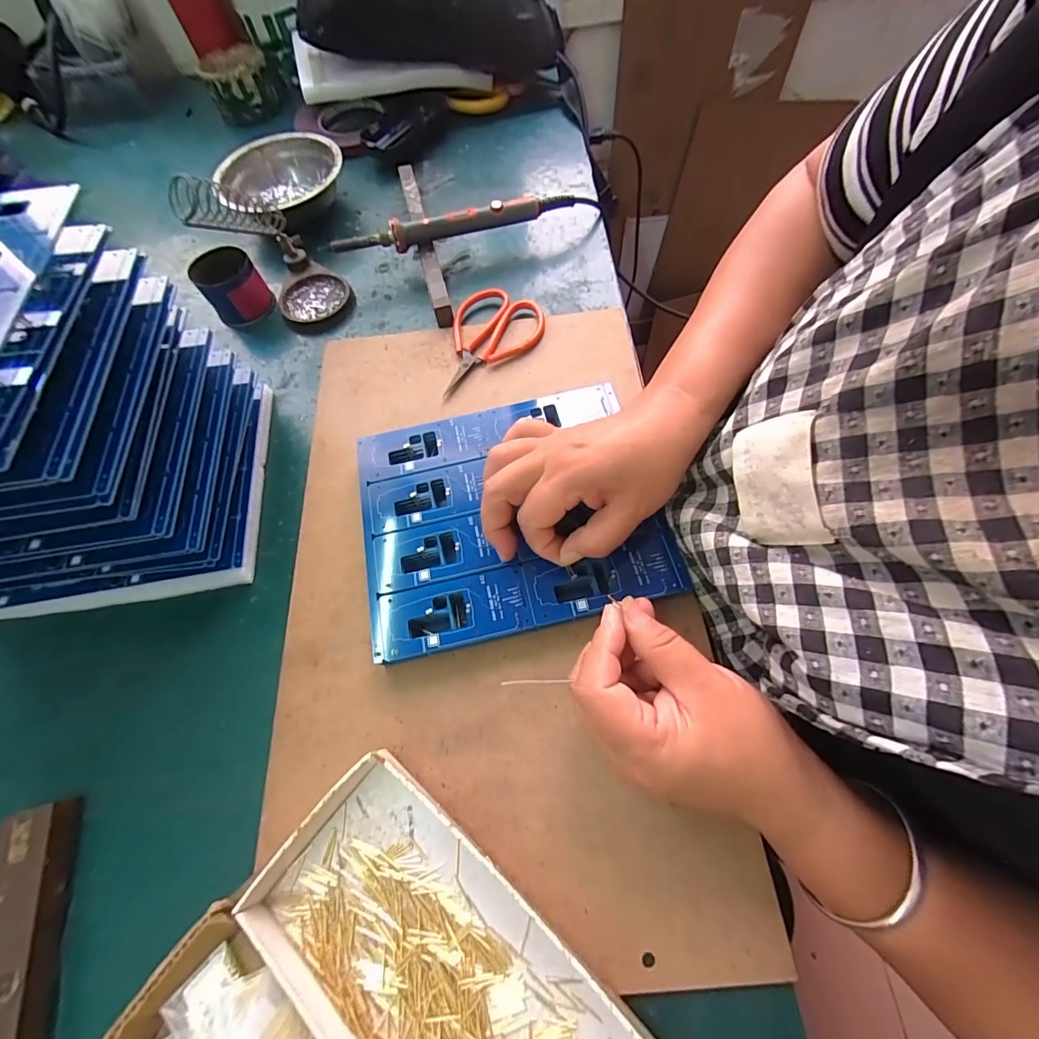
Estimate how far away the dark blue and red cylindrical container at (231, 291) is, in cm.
39.9
